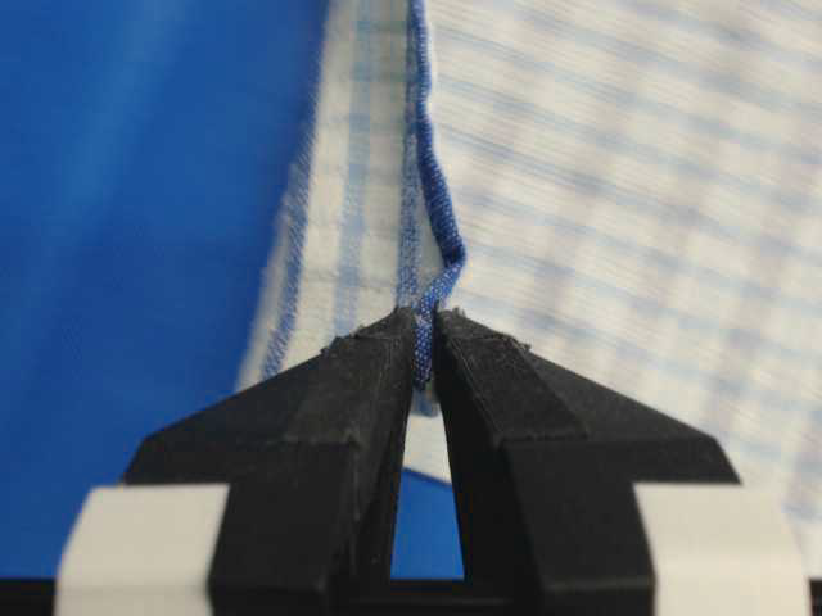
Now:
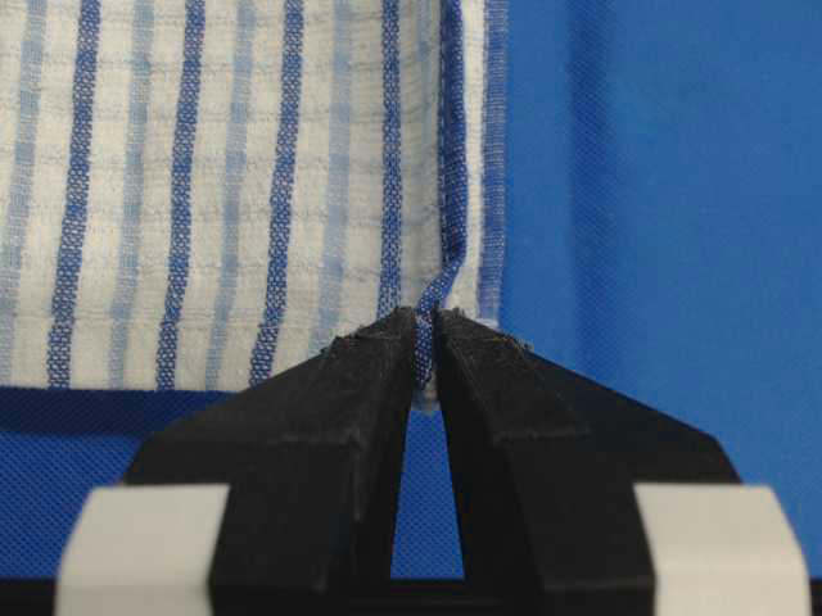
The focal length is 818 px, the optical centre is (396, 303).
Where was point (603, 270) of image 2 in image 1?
out of view
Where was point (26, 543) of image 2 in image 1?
out of view
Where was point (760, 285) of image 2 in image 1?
out of view
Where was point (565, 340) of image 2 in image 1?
out of view
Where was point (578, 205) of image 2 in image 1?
out of view
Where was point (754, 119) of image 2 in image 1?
out of view
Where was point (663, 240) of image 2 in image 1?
out of view
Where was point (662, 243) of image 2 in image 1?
out of view
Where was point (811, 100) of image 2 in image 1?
out of view
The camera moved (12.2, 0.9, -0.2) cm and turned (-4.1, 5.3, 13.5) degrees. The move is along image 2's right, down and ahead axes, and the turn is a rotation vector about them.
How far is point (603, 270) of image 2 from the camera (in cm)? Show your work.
Match in image 1: out of view, so can't triangulate
Depth ≈ 24.5 cm
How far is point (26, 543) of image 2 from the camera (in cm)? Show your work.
Match in image 1: out of view, so can't triangulate
Depth ≈ 21.1 cm
